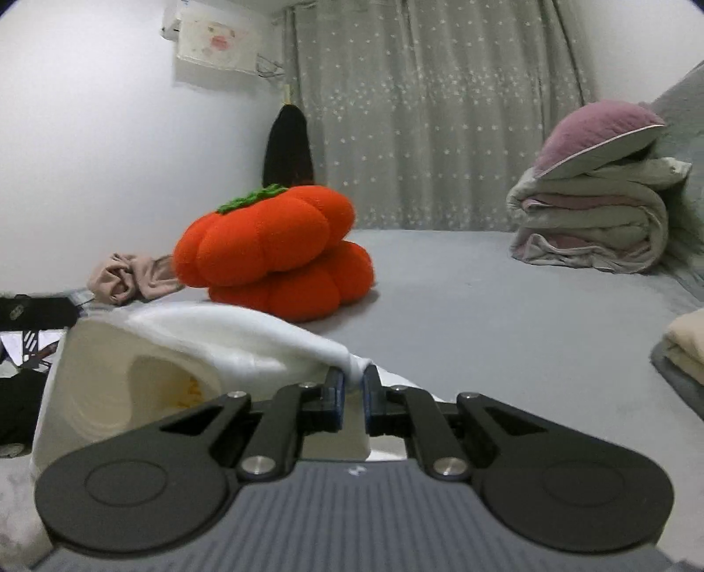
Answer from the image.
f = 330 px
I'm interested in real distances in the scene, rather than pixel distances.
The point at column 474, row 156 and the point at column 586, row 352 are 198.6 cm apart.
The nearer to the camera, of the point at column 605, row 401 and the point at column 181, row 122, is the point at column 605, row 401.
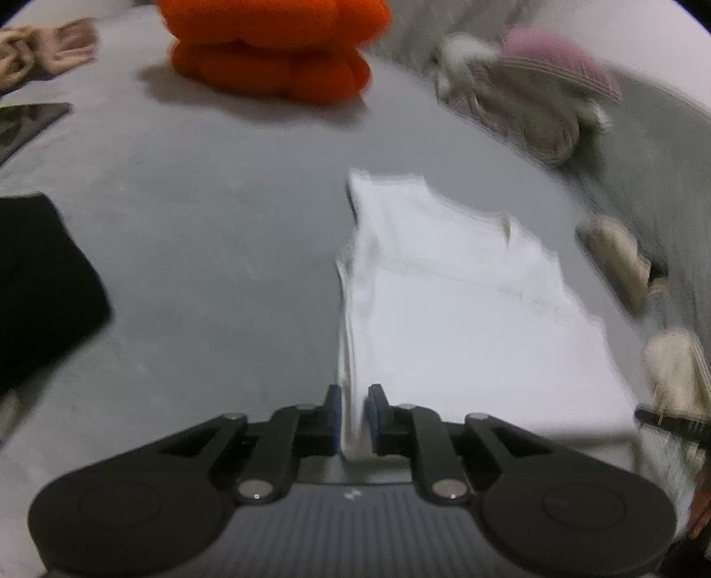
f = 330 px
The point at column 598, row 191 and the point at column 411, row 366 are 103.5 cm apart.
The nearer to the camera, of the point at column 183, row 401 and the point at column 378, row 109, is the point at column 183, row 401.
